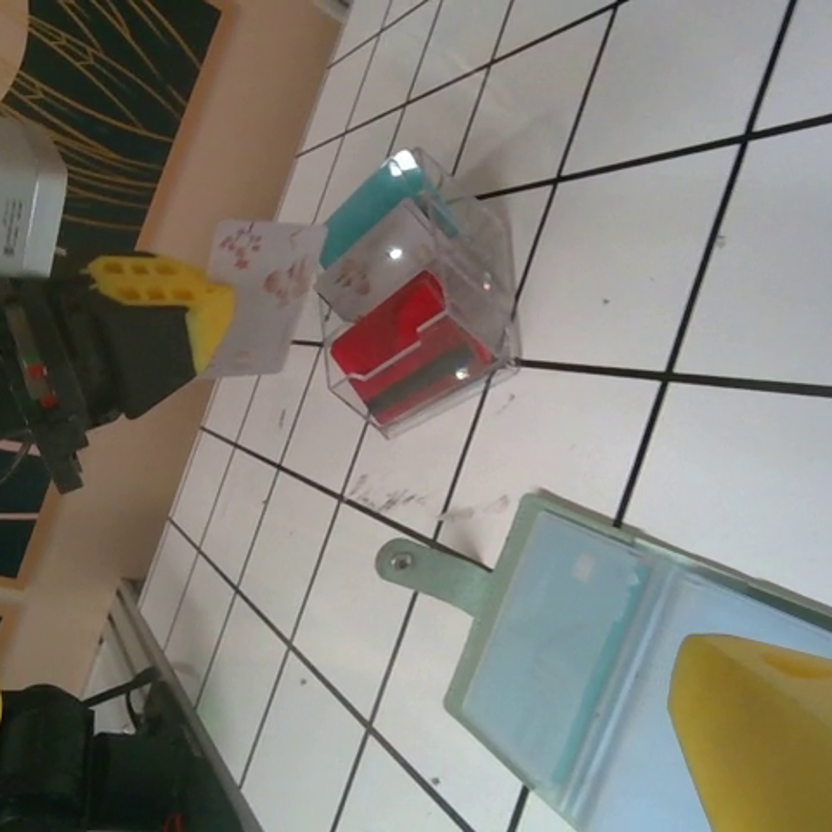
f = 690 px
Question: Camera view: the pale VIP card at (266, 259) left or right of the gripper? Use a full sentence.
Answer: In this image, the pale VIP card at (266, 259) sits on the gripper's left.

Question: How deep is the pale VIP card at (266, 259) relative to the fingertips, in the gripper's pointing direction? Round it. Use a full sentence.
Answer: Only counting the approach direction, the pale VIP card at (266, 259) is forward of the fingertip plane by 23 centimetres.

